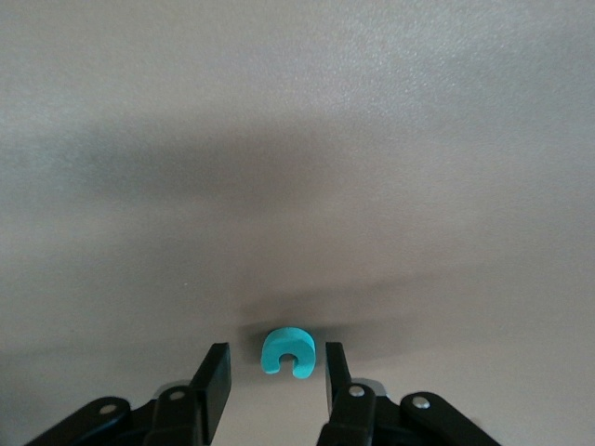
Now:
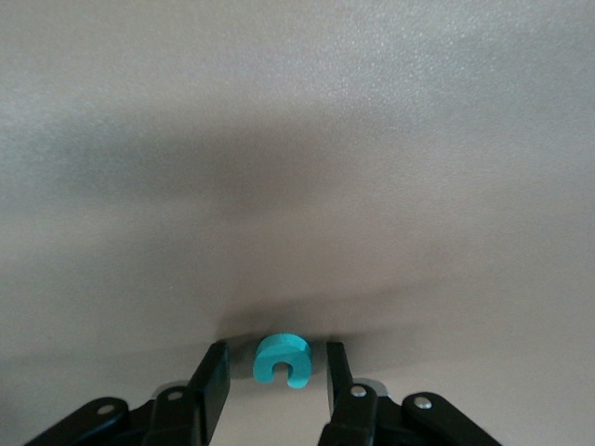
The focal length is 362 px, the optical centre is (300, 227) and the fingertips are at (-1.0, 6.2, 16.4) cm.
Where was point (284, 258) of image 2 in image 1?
[290, 257]
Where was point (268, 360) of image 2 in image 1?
[275, 352]
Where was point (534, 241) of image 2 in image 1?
[521, 241]
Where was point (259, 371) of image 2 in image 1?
[267, 362]
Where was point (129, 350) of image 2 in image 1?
[145, 342]
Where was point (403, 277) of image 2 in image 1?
[401, 274]
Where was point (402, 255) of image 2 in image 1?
[399, 255]
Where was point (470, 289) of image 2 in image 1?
[463, 286]
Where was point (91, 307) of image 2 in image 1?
[111, 301]
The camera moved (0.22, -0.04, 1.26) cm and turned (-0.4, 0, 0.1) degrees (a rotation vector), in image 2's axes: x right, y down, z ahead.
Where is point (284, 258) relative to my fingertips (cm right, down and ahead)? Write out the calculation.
Same point in image 1: (290, 257)
Lens distortion: small
With the camera's turn undone = (290, 257) rotated by (0.4, 0, -0.1) degrees = (290, 254)
Disparity in x = 290 − 284 = 6 px, too small to triangulate
Estimated depth ≈ 14.5 cm
Right of the camera = (x − centre x) × depth / focal length = (284 − 300) × 14.5 / 362 = -0.6 cm
Down from the camera = (y − centre y) × depth / focal length = (258 − 227) × 14.5 / 362 = 1.2 cm
Offset = (right, down, depth) − fingertips = (-0.6, 1.2, 14.5) − (-1.0, 6.2, 16.4) = (0.4, -5.0, -1.9) cm
Between the fingers? no
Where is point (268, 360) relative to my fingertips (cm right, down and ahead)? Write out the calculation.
Same point in image 1: (275, 352)
Lens distortion: small, but the point shifts too little to triangulate reliably
Estimated depth ≈ 15.1 cm
Right of the camera = (x − centre x) × depth / focal length = (268 − 300) × 15.1 / 362 = -1.3 cm
Down from the camera = (y − centre y) × depth / focal length = (360 − 227) × 15.1 / 362 = 5.5 cm
Offset = (right, down, depth) − fingertips = (-1.3, 5.5, 15.1) − (-1.0, 6.2, 16.4) = (-0.3, -0.7, -1.3) cm
Between the fingers? yes
